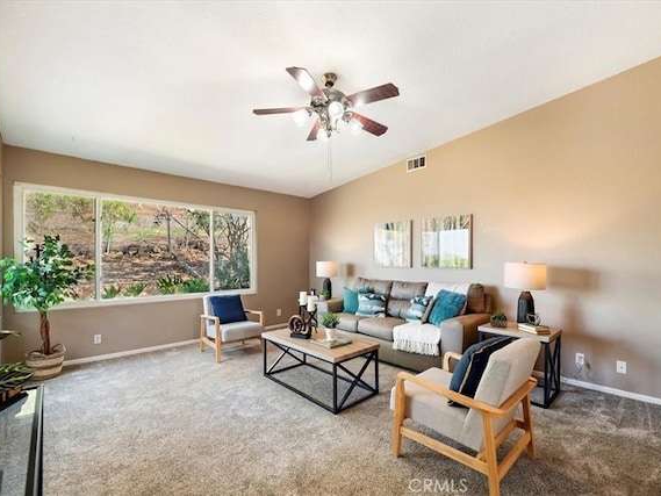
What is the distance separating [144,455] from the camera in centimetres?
230

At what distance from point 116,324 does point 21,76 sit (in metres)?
3.02

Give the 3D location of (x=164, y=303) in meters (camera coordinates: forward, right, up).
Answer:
(4.90, -2.43, -0.82)

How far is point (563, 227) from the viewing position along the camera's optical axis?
3.44m

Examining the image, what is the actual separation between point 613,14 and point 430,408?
10.2 feet

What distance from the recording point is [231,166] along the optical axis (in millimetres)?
4828

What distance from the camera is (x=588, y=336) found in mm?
3282

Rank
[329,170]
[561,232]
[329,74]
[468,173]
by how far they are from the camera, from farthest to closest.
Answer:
[329,170], [468,173], [561,232], [329,74]

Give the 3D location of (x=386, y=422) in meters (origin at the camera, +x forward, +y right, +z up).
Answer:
(2.66, 0.46, -1.42)

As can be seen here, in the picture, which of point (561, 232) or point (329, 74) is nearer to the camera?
point (329, 74)

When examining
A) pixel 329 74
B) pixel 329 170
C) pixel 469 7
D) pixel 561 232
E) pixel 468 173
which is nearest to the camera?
pixel 469 7

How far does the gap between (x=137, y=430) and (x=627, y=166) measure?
491 cm

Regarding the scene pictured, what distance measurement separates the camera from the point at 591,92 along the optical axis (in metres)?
3.23

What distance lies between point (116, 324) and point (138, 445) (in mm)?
2563

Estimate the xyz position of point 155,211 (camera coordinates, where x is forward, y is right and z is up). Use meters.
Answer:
(4.94, -2.58, 0.53)

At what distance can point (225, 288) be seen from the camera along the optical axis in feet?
18.5

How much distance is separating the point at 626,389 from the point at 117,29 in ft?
17.1

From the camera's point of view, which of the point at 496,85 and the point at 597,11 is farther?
the point at 496,85

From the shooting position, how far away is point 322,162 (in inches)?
195

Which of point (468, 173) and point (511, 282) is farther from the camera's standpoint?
point (468, 173)

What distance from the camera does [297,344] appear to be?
3330mm

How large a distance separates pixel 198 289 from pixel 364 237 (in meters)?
2.85

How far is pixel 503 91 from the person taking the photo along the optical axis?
3.27 meters
